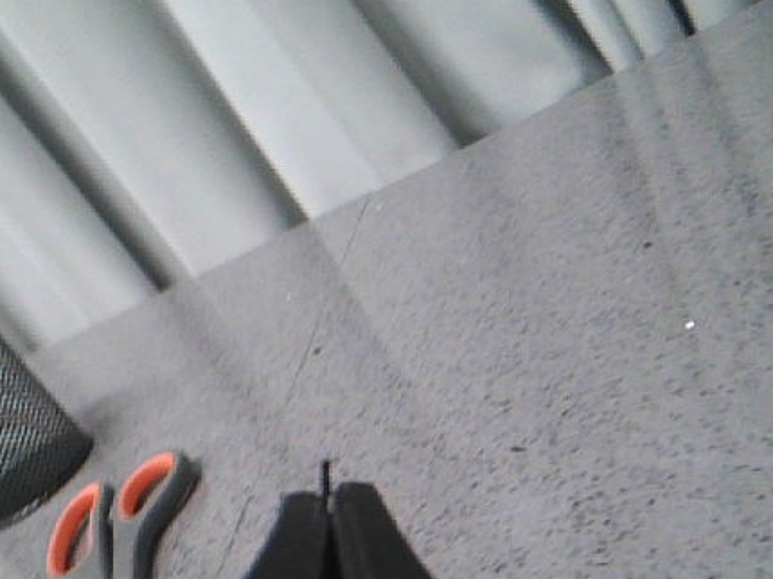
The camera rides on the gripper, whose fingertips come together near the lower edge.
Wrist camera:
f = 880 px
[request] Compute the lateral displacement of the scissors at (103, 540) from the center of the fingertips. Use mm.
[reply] Left: 99 millimeters.
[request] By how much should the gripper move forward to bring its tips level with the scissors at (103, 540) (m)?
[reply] 0.231 meters.
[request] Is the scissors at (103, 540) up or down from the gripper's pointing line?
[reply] Down.
